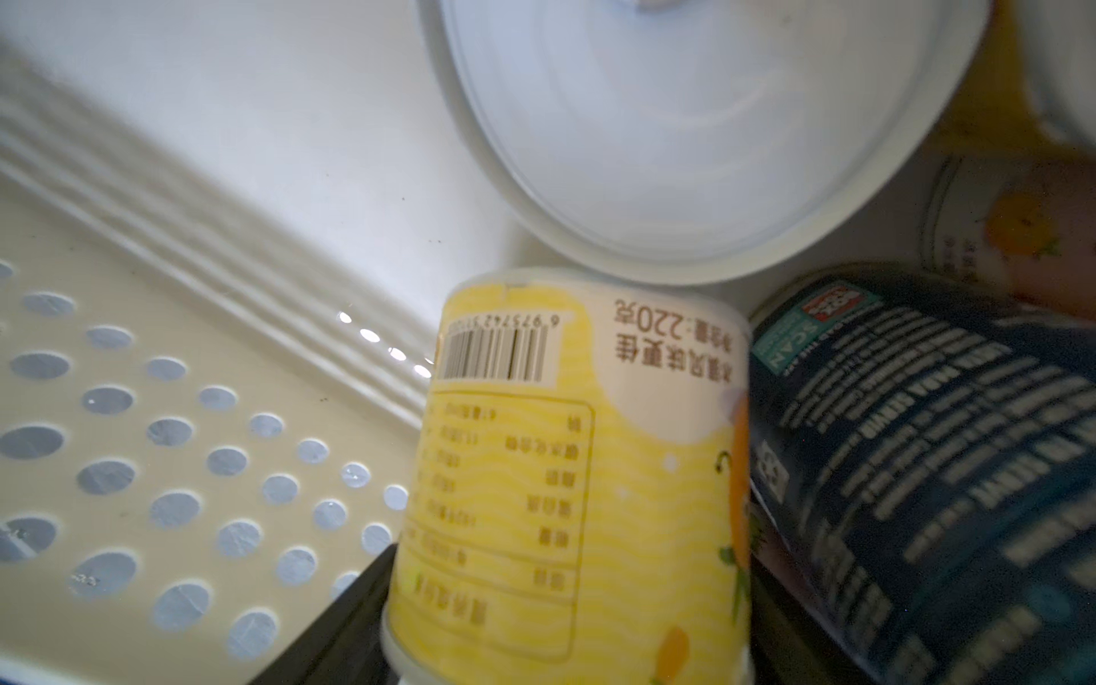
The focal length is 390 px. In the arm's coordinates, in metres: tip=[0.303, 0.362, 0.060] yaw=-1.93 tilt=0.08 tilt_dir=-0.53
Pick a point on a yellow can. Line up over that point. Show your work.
Yellow can: at (572, 572)
Spot straight below the gripper: (558, 427)
Gap right in the picture ≈ 0.001 m
Gap up in the picture ≈ 0.031 m (measured in the arm's xy plane; from this camera angle, the point appears below the landing spot)
Picture right, in the arm's axes = (cos(yaw), sin(yaw)) = (cos(-1.93), sin(-1.93)) = (-0.352, -0.936)
Picture up, in the arm's axes = (-sin(yaw), cos(yaw)) = (0.936, -0.352)
Move = gap right × picture right + gap up × picture up = 0.001 × (-0.352, -0.936) + 0.031 × (0.936, -0.352) = (0.029, -0.012) m
New position = tip + move = (0.303, 0.362) + (0.029, -0.012) = (0.332, 0.350) m
Distance to move = √(0.029² + (-0.012)²) = 0.031 m
Lined up to begin with (within 0.02 m)? 0.031 ≥ 0.02, so no
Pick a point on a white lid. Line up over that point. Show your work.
White lid: at (698, 129)
Spot straight below the gripper: (558, 427)
Gap right in the picture ≈ 0.021 m
Gap up in the picture ≈ 0.090 m
Picture right, in the arm's axes = (cos(yaw), sin(yaw)) = (cos(-1.93), sin(-1.93)) = (-0.352, -0.936)
Picture up, in the arm's axes = (-sin(yaw), cos(yaw)) = (0.936, -0.352)
Move = gap right × picture right + gap up × picture up = 0.021 × (-0.352, -0.936) + 0.090 × (0.936, -0.352) = (0.077, -0.051) m
New position = tip + move = (0.303, 0.362) + (0.077, -0.051) = (0.380, 0.311) m
Distance to move = √(0.077² + (-0.051)²) = 0.092 m
Lined up to begin with (within 0.02 m)? 0.092 ≥ 0.02, so no
